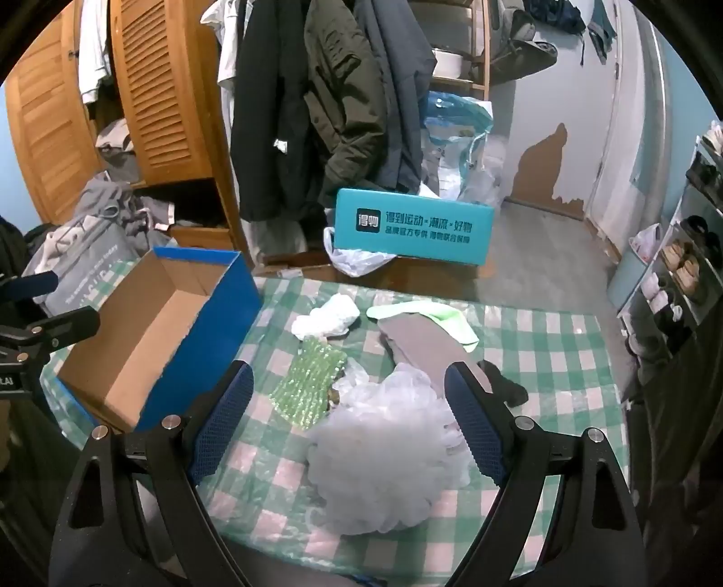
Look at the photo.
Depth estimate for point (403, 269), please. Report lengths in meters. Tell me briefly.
The depth of point (403, 269) is 0.65 m.
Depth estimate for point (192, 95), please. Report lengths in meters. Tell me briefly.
The depth of point (192, 95) is 0.55 m.
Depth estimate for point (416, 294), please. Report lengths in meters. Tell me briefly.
The depth of point (416, 294) is 0.71 m.
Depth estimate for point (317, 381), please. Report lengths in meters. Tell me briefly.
The depth of point (317, 381) is 0.30 m.
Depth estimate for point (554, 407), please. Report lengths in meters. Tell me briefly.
The depth of point (554, 407) is 0.29 m.
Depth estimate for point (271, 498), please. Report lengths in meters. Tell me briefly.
The depth of point (271, 498) is 0.24 m.
